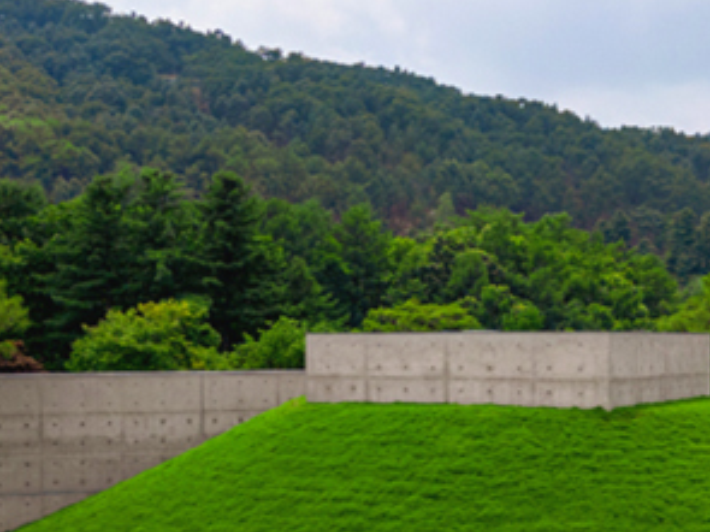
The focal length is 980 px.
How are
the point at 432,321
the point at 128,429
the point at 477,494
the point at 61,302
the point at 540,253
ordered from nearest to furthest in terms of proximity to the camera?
the point at 477,494 < the point at 128,429 < the point at 61,302 < the point at 432,321 < the point at 540,253

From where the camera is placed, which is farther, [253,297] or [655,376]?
[253,297]

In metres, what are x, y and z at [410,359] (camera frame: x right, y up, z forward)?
(1.08, -1.83, 18.76)

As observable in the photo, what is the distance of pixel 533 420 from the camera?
17.2 m

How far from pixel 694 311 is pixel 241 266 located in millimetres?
18484

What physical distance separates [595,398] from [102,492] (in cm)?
1081

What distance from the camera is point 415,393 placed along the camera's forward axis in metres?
18.7

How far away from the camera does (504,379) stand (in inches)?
709

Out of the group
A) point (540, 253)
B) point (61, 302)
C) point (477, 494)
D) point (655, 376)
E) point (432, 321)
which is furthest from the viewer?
point (540, 253)

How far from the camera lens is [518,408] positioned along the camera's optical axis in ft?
58.2

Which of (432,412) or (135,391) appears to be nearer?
(432,412)

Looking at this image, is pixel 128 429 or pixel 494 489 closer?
pixel 494 489

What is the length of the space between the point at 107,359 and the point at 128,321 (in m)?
2.72

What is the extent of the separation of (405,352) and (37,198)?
30.3 meters

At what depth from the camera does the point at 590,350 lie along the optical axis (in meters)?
17.5

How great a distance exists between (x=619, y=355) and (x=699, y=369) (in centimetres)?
327

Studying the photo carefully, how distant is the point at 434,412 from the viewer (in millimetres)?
18013

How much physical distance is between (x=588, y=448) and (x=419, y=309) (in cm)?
3341

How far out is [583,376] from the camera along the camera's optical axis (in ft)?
57.6

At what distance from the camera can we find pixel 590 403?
17.5 metres

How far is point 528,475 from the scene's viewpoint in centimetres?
1592

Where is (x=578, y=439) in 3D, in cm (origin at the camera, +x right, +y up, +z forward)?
(389, -301, 1662)

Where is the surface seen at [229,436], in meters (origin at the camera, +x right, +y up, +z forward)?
(-2.55, -3.51, 19.81)
